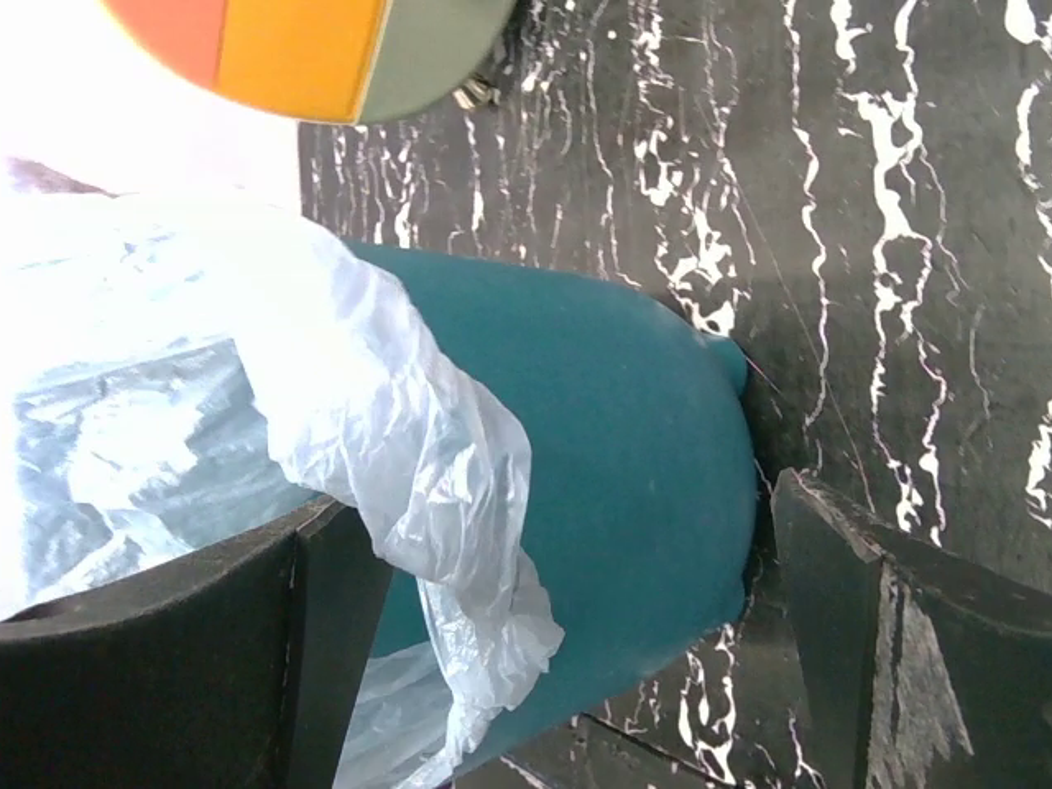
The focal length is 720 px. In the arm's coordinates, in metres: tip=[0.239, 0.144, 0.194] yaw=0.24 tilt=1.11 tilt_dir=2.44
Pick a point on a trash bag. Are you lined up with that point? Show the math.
Trash bag: at (321, 387)
Going straight down, the gripper lands at: (969, 423)
Error right in the image ≈ -0.029 m
Error up in the image ≈ 0.021 m
Image right, in the arm's axes = (cos(yaw), sin(yaw)) = (cos(0.24), sin(0.24)) = (0.971, 0.238)
Image up, in the arm's axes = (-sin(yaw), cos(yaw)) = (-0.238, 0.971)
Move = error right * image right + error up * image up = -0.029 * (0.971, 0.238) + 0.021 * (-0.238, 0.971) = (-0.033, 0.013) m
Goal = tip + move = (0.239, 0.144) + (-0.033, 0.013) = (0.206, 0.157) m
Distance to move = sqrt((-0.033)^2 + 0.013^2) = 0.035 m
Lined up (within 0.02 m)? 0.035 >= 0.02, so no
